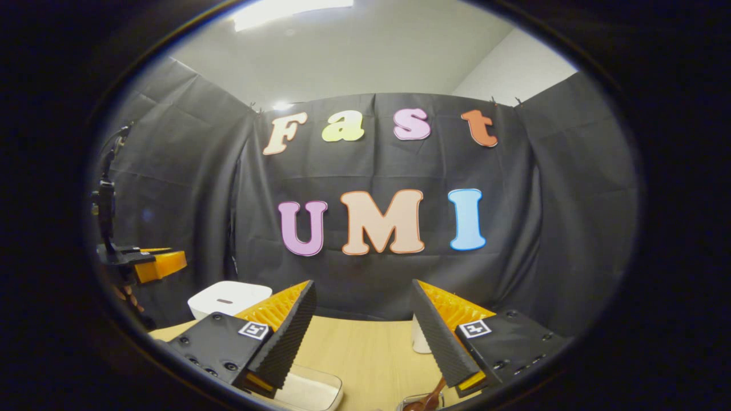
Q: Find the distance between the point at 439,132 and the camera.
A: Estimated at 831 mm.
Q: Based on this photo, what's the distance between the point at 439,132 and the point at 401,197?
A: Estimated: 471 mm.
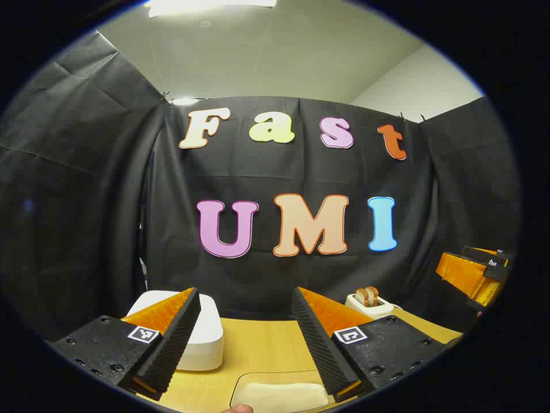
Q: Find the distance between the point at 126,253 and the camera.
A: Estimated at 584 mm.
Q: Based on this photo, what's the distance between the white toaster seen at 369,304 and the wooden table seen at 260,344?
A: Estimated: 374 mm.
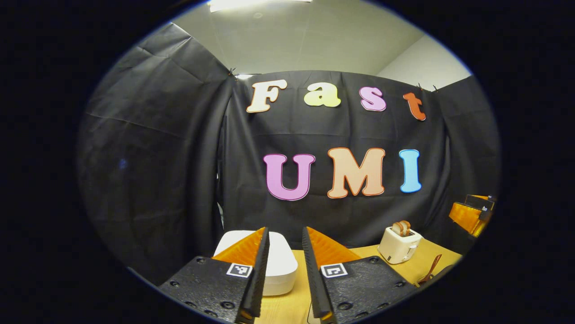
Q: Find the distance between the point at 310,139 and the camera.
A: Estimated at 754 mm.
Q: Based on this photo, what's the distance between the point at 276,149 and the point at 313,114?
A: Estimated: 317 mm.
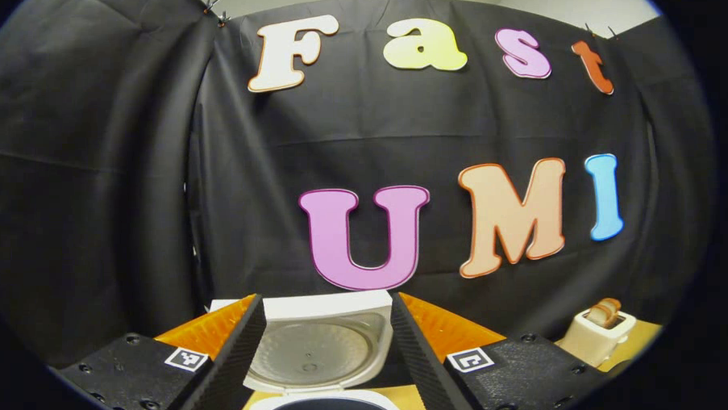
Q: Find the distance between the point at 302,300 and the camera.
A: Estimated at 287 mm.
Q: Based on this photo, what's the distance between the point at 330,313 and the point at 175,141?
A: Estimated: 545 mm.
